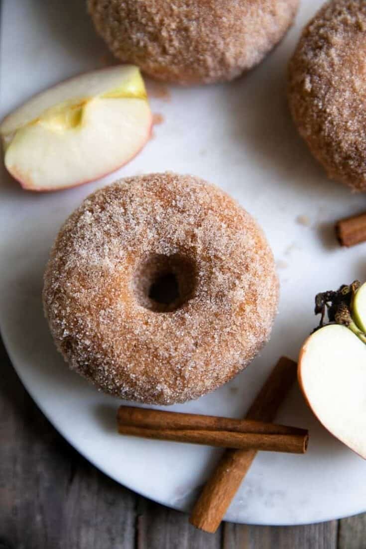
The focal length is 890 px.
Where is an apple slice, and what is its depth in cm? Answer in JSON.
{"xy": [337, 383], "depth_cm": 32.4}
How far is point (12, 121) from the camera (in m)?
0.355
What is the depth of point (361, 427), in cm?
32.4
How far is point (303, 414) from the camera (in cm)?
34.8
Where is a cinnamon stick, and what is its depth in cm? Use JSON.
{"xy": [197, 422], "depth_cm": 34.1}
